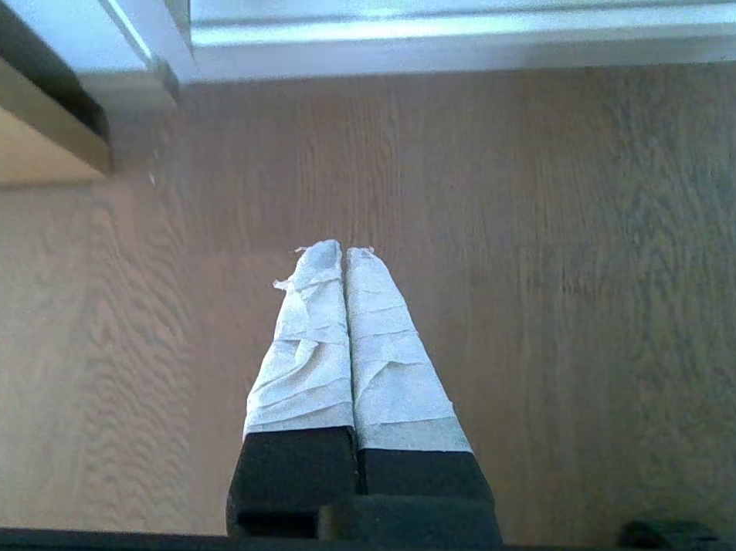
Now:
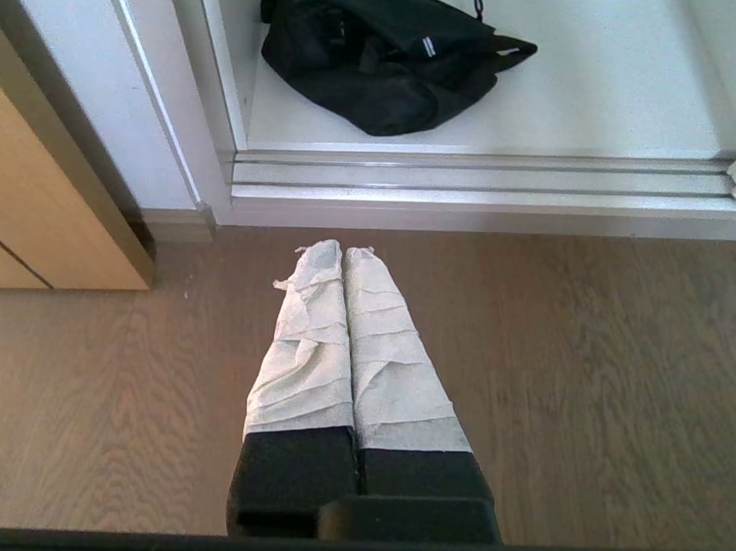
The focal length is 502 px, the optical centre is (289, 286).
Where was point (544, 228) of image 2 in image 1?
[603, 58]
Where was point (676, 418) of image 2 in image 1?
[732, 293]
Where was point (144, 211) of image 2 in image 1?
[81, 77]
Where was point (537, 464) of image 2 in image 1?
[568, 352]
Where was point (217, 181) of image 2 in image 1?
[168, 28]
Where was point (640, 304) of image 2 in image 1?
[713, 155]
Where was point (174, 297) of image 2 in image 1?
[140, 183]
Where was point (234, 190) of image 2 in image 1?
[194, 35]
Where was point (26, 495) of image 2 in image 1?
[16, 416]
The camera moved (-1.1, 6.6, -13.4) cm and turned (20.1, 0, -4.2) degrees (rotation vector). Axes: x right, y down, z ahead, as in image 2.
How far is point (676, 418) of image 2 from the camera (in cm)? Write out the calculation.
In image 1: (732, 293)
Lens distortion: small
Corrected for the turn = (732, 293) rotated by (-20.1, 0, 4.2) degrees = (760, 514)
Disparity in y = 514 − 418 = 96 px
Pixels from centre = 514 − 286 = 228 px
Depth = (focal length × move down − pixels from centre × move ahead) ÷ disparity = (502 × 6.6 − 228 × (-13.4)) ÷ 96 = (3313.2 − (-3055.2)) ÷ 96 = 6368.4 ÷ 96 = 66.3 cm
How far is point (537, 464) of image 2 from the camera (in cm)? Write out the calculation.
In image 1: (568, 352)
Lens distortion: small
Corrected for the turn = (568, 352) rotated by (-20.1, 0, 4.2) degrees = (590, 573)
Disparity in y = 573 − 464 = 109 px
Pixels from centre = 573 − 286 = 287 px
Depth = (focal length × move down − pixels from centre × move ahead) ÷ disparity = (502 × 6.6 − 287 × (-13.4)) ÷ 109 = (3313.2 − (-3845.8)) ÷ 109 = 7159 ÷ 109 = 65.7 cm
